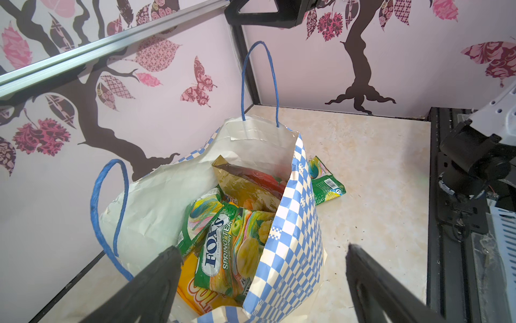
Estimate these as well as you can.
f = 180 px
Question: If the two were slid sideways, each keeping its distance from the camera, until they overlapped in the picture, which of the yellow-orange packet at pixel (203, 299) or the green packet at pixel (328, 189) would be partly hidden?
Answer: the green packet

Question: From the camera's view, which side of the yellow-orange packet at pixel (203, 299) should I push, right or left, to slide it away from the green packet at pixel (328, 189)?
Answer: right

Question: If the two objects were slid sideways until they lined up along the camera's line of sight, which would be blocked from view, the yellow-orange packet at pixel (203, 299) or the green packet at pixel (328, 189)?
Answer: the green packet

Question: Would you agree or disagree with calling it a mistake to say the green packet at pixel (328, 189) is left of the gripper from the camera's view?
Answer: agree

